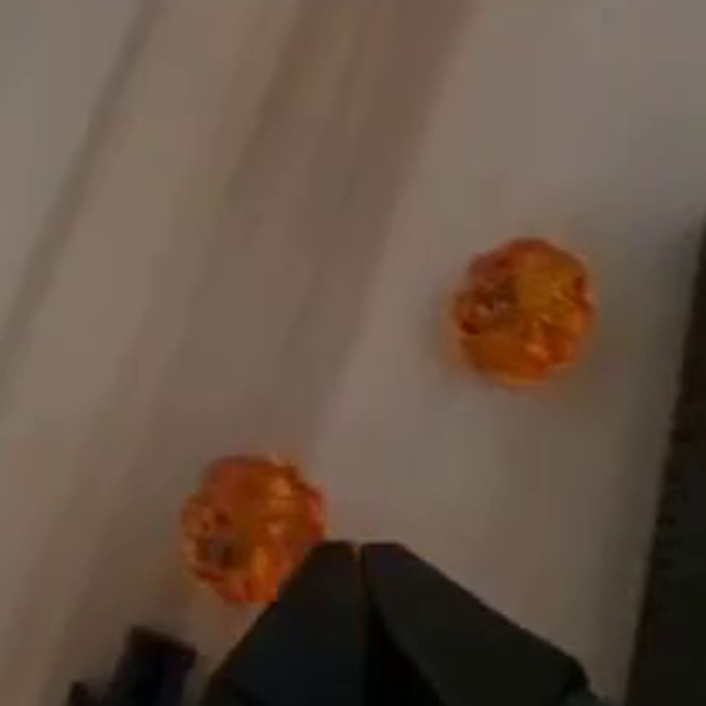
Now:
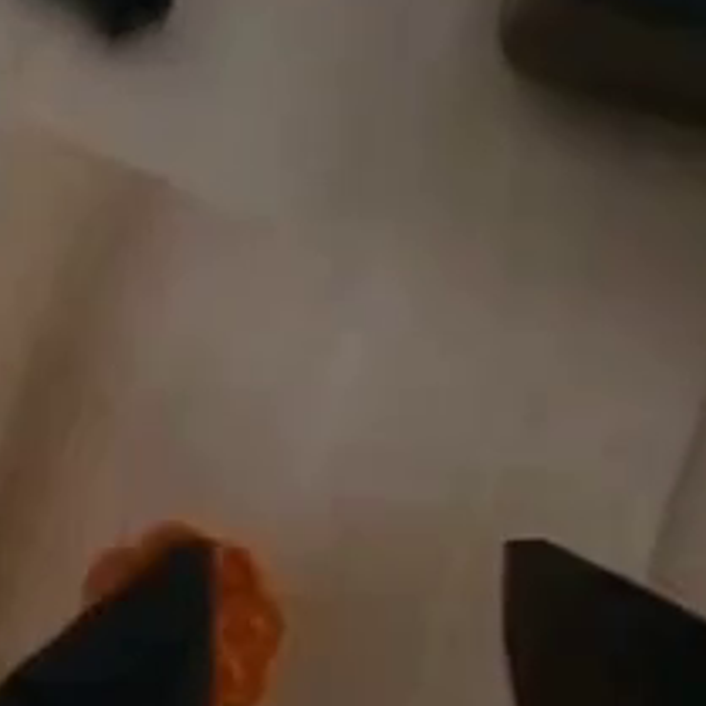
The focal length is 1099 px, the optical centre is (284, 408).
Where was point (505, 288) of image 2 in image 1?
out of view
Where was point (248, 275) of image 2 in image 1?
out of view
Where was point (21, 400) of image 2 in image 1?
out of view
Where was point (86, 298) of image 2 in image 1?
out of view
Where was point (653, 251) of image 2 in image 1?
out of view
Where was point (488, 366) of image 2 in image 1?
out of view
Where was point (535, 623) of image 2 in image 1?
on the gripper
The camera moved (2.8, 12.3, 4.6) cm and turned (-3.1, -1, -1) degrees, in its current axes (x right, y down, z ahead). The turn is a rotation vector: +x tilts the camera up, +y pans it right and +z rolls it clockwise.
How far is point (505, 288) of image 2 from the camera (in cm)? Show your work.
Same point in image 1: out of view, so can't triangulate
Depth: about 13.5 cm
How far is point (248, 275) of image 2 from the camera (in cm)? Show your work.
Same point in image 1: out of view, so can't triangulate
Depth: about 13.1 cm
